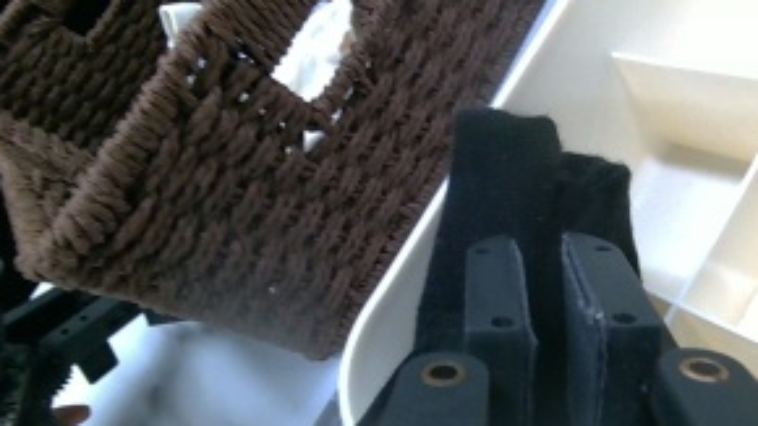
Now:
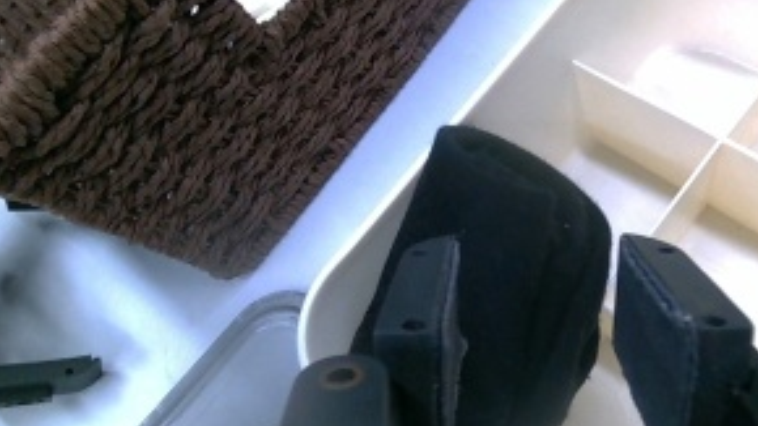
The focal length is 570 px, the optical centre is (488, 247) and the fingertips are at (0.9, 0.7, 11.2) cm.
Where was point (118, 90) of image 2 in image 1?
[181, 180]
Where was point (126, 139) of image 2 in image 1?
[197, 227]
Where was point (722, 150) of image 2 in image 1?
out of view
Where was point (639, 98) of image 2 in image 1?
[692, 70]
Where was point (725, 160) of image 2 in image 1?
out of view
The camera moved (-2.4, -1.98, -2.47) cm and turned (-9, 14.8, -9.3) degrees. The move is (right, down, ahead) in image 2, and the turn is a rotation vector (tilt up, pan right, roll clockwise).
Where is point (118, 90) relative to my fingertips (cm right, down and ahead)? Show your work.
Match in image 1: (181, 180)
Lens distortion: small
Corrected for the turn = (181, 180) rotated by (9, -14.8, 9.3) degrees = (-37, -14)
Disparity in x = -37 - 118 = -155 px
Pixels from centre = -37 - 488 = -525 px
Depth = (focal length * move right - pixels from centre * move ahead) / disparity = (570 * (-2.4) - (-525) * (-2.47)) / (-155) = (-1368 - 1296.75) / (-155) = -2664.75 / (-155) = 17.2 cm
Right of the camera = (x - centre x) * depth / focal length = (118 - 488) * 17.2 / 570 = -11.2 cm
Down from the camera = (y - centre y) * depth / focal length = (90 - 247) * 17.2 / 570 = -4.7 cm
Offset = (right, down, depth) - fingertips = (-11.2, -4.7, 17.2) - (0.9, 0.7, 11.2) = (-12.1, -5.4, 6.0) cm
Would the fingertips close on that exact spot? no
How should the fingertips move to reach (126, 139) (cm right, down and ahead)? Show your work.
Match in image 1: (197, 227)
Lens distortion: small
Corrected for the turn = (197, 227) rotated by (9, -14.8, 9.3) degrees = (-17, 51)
Disparity in x = -17 - 126 = -143 px
Pixels from centre = -17 - 488 = -505 px
Depth = (focal length * move right - pixels from centre * move ahead) / disparity = (570 * (-2.4) - (-505) * (-2.47)) / (-143) = (-1368 - 1247.35) / (-143) = -2615.35 / (-143) = 18.3 cm
Right of the camera = (x - centre x) * depth / focal length = (126 - 488) * 18.3 / 570 = -11.6 cm
Down from the camera = (y - centre y) * depth / focal length = (139 - 247) * 18.3 / 570 = -3.5 cm
Offset = (right, down, depth) - fingertips = (-11.6, -3.5, 18.3) - (0.9, 0.7, 11.2) = (-12.5, -4.2, 7.1) cm
Would the fingertips close on that exact spot? no
